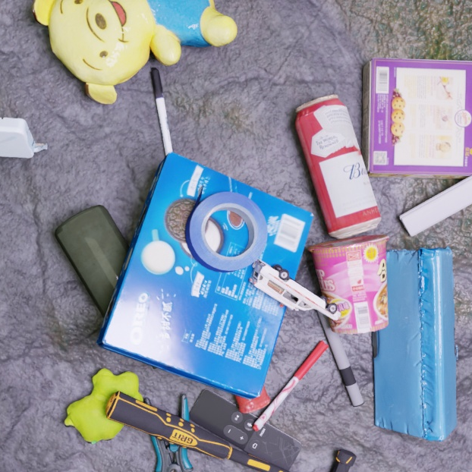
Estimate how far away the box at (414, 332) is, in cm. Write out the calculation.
Opposite edges: (414, 250), (414, 437)
Actual size parallel to the image plane: about 23.3 cm
Size in the image = 437 - 250 = 187 px
Focal length: about 700 px
Depth = focal length * actual size / size in the image = 700 * 23.3 / 187 = 87.2 cm
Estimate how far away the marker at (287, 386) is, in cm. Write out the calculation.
Opposite edges: (325, 342), (253, 430)
Actual size parallel to the image plane: about 14.5 cm
Size in the image = sqrt((325 - 253)^2 + (430 - 342)^2) = 114 px
Depth = focal length * actual size / size in the image = 700 * 14.5 / 114 = 89.0 cm
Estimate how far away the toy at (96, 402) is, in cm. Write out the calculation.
Opposite edges: (133, 372), (80, 435)
Actual size parallel to the image plane: about 10.2 cm
Size in the image = sqrt((133 - 80)^2 + (435 - 372)^2) = 82 px
Depth = focal length * actual size / size in the image = 700 * 10.2 / 82 = 87.1 cm
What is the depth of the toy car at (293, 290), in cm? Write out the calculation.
Opposite edges: (254, 262), (338, 319)
Actual size parallel to the image plane: about 11.7 cm
Size in the image = sqrt((338 - 254)^2 + (319 - 262)^2) = 102 px
Depth = focal length * actual size / size in the image = 700 * 11.7 / 102 = 80.3 cm
